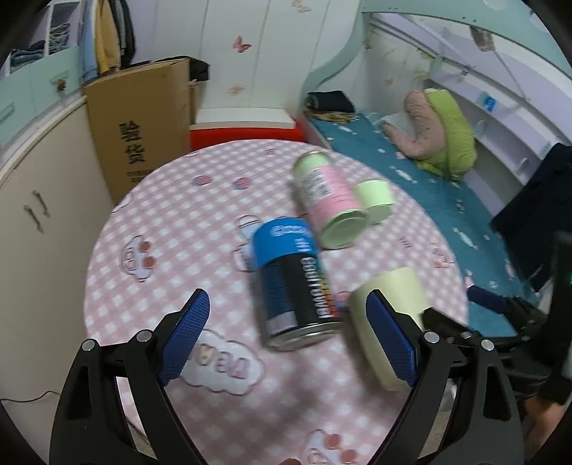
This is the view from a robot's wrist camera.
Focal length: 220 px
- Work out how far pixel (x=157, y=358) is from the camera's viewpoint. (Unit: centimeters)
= 6.1
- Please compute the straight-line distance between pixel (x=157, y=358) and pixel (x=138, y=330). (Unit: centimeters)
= 15.6
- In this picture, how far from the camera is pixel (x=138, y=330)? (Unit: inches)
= 6.7
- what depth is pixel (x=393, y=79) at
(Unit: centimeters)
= 138.2
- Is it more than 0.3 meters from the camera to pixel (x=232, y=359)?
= no
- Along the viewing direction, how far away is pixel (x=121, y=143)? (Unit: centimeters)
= 73.3
